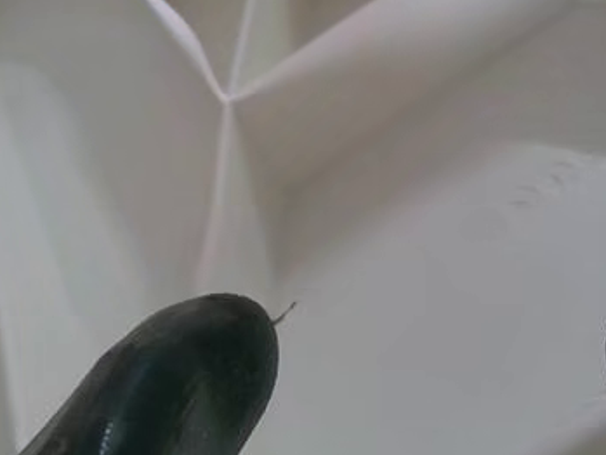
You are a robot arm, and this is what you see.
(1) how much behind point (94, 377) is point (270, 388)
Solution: Approximately 0.030 meters.
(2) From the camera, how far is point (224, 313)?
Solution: Around 0.091 meters.
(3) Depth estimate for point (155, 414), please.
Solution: Maybe 0.067 meters.
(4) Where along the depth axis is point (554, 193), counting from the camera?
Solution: Estimated at 0.152 meters.
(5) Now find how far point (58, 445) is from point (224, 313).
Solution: Close to 0.032 meters.
